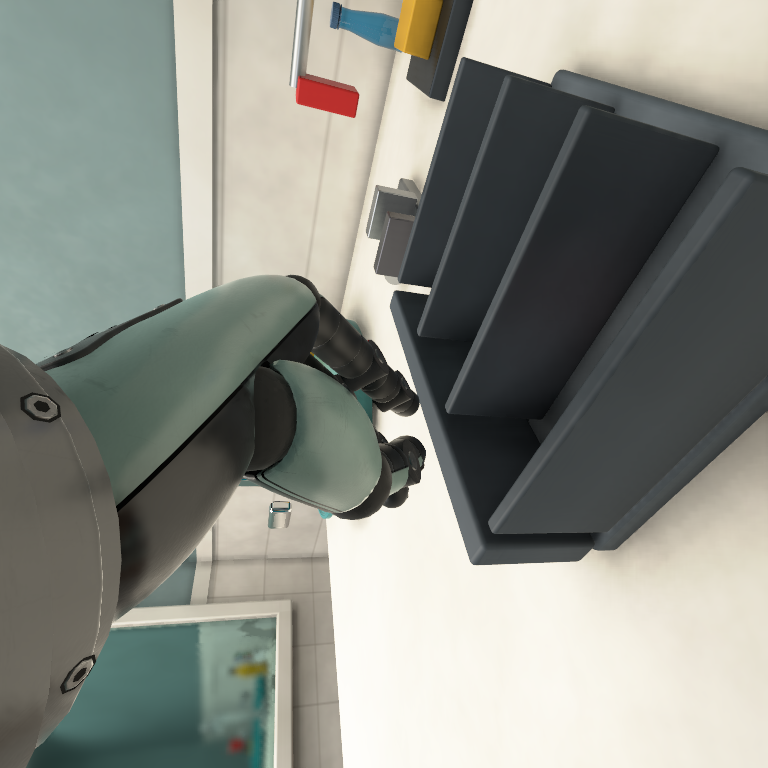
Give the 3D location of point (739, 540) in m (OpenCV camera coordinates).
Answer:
(0.150, 0.066, 0.187)

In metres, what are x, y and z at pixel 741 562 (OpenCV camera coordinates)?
(0.150, 0.075, 0.186)

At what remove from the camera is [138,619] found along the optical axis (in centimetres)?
161.6

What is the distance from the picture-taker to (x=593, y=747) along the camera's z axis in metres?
0.253

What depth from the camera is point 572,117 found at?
253mm

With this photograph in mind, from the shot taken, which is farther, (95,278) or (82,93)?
(95,278)

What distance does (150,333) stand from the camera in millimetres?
78

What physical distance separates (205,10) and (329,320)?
2.922 ft

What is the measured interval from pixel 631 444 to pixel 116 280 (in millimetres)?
1141

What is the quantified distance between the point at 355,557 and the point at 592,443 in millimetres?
717

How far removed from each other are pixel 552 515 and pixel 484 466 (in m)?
0.058

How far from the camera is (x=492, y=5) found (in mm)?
453

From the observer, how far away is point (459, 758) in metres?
0.397

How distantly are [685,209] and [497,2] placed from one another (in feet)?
1.252

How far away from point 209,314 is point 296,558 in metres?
2.087

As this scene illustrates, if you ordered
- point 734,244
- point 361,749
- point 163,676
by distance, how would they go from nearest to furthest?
point 734,244, point 361,749, point 163,676

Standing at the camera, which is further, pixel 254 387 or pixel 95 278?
pixel 95 278

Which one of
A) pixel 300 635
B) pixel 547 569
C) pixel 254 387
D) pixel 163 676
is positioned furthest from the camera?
pixel 300 635

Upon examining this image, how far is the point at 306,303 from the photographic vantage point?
121mm

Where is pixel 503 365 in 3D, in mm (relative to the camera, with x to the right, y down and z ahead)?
(69, -11, 257)

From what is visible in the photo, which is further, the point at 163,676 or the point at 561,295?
the point at 163,676

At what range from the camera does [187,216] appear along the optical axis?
949 millimetres

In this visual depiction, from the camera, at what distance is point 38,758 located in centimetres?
130.8
